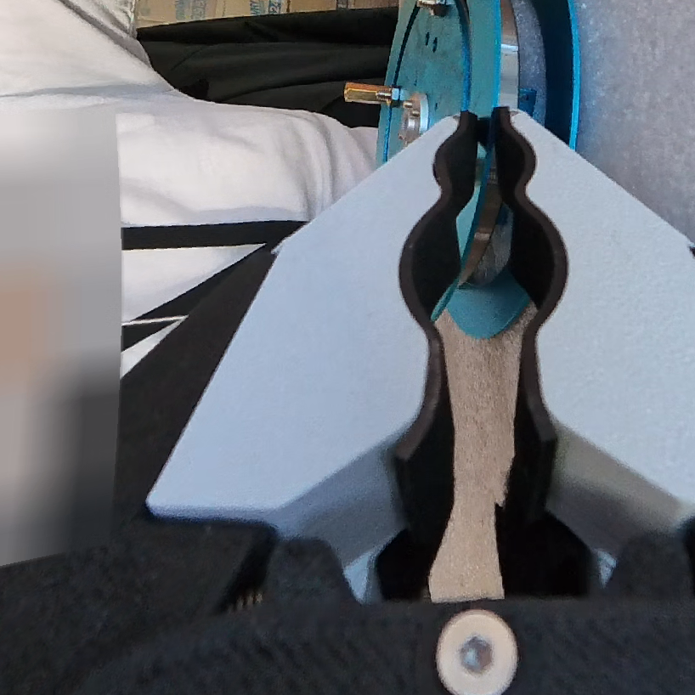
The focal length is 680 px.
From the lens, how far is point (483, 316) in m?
0.178

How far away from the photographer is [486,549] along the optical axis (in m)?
0.209

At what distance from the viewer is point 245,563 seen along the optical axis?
2.74 inches

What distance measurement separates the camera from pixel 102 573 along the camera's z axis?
7.1 centimetres

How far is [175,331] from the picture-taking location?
91 mm
